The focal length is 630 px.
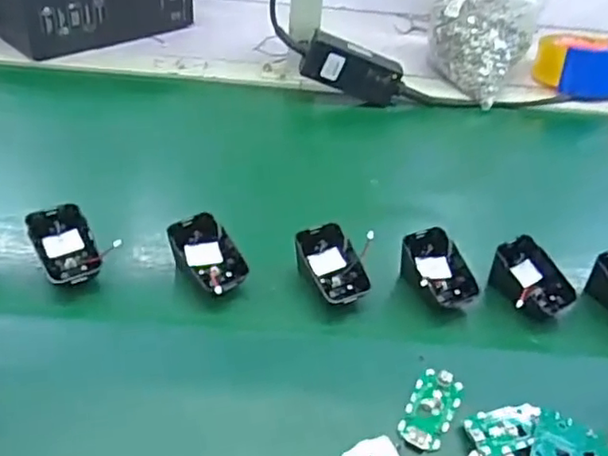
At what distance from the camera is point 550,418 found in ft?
1.397

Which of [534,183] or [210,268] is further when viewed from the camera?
[534,183]

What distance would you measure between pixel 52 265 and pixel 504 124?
0.578m

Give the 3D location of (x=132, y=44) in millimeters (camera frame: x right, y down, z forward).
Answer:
(-232, -248, 851)

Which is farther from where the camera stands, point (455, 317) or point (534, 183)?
point (534, 183)

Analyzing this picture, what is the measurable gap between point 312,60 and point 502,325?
1.244 feet

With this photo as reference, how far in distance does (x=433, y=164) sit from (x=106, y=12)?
46.8 cm

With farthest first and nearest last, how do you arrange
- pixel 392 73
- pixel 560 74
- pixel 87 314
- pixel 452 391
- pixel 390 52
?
pixel 390 52
pixel 560 74
pixel 392 73
pixel 87 314
pixel 452 391

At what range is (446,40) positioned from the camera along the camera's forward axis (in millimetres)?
800

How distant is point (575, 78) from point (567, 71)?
1.2 centimetres

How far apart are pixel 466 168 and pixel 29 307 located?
22.20 inches

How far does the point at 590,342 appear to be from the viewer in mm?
512

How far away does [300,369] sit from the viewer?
46.5cm

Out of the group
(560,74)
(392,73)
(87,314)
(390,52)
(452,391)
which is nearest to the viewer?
(452,391)

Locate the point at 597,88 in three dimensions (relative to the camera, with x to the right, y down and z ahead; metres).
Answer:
(0.381, -0.181, 0.820)

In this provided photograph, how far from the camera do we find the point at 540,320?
51.0 cm

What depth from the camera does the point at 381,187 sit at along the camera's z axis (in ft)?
2.734

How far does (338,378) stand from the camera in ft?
1.507

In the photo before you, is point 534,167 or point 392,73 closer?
point 392,73

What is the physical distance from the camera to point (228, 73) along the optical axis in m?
0.808

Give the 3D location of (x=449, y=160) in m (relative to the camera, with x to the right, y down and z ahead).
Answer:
(0.191, -0.089, 0.827)

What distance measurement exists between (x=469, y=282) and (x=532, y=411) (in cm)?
11.8

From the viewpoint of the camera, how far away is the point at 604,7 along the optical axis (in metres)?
1.021
